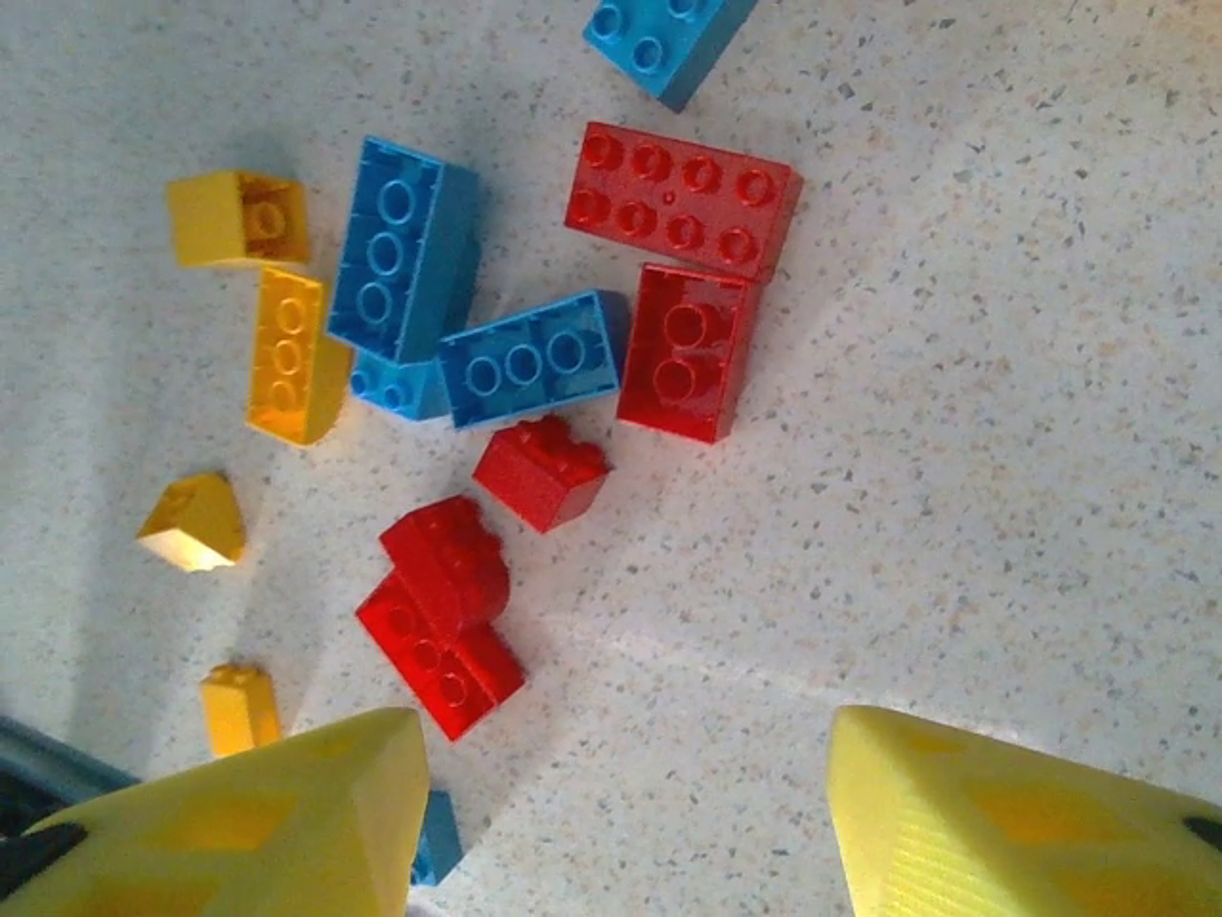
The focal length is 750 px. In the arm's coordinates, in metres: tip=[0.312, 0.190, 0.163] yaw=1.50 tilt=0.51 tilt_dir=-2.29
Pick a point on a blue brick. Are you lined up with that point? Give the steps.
Blue brick: at (554, 354)
Spot straight below the gripper: (825, 507)
Error right in the picture ≈ -0.082 m
Error up in the picture ≈ 0.047 m
Picture right, in the arm's axes = (cos(yaw), sin(yaw)) = (cos(1.50), sin(1.50)) = (0.071, 0.997)
Picture up, in the arm's axes = (-sin(yaw), cos(yaw)) = (-0.997, 0.071)
Move = error right × picture right + error up × picture up = -0.082 × (0.071, 0.997) + 0.047 × (-0.997, 0.071) = (-0.053, -0.078) m
Goal = tip + move = (0.312, 0.190) + (-0.053, -0.078) = (0.259, 0.112) m
Distance to move = √((-0.053)² + (-0.078)²) = 0.094 m
Lined up (within 0.02 m)? 0.094 ≥ 0.02, so no
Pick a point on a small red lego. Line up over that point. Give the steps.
Small red lego: at (545, 476)
Spot straight below the gripper: (825, 507)
Error right in the picture ≈ -0.081 m
Error up in the picture ≈ 0.009 m
Picture right, in the arm's axes = (cos(yaw), sin(yaw)) = (cos(1.50), sin(1.50)) = (0.071, 0.997)
Picture up, in the arm's axes = (-sin(yaw), cos(yaw)) = (-0.997, 0.071)
Move = error right × picture right + error up × picture up = -0.081 × (0.071, 0.997) + 0.009 × (-0.997, 0.071) = (-0.015, -0.080) m
Goal = tip + move = (0.312, 0.190) + (-0.015, -0.080) = (0.297, 0.110) m
Distance to move = √((-0.015)² + (-0.080)²) = 0.081 m
Already lined up (within 0.02 m)? 0.081 ≥ 0.02, so no
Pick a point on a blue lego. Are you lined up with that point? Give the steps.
Blue lego: at (663, 42)
Spot straight below the gripper: (825, 507)
Error right in the picture ≈ -0.043 m
Error up in the picture ≈ 0.132 m
Picture right, in the arm's axes = (cos(yaw), sin(yaw)) = (cos(1.50), sin(1.50)) = (0.071, 0.997)
Picture up, in the arm's axes = (-sin(yaw), cos(yaw)) = (-0.997, 0.071)
Move = error right × picture right + error up × picture up = -0.043 × (0.071, 0.997) + 0.132 × (-0.997, 0.071) = (-0.135, -0.033) m
Goal = tip + move = (0.312, 0.190) + (-0.135, -0.033) = (0.177, 0.157) m
Distance to move = √((-0.135)² + (-0.033)²) = 0.139 m
Lined up (within 0.02 m)? 0.139 ≥ 0.02, so no
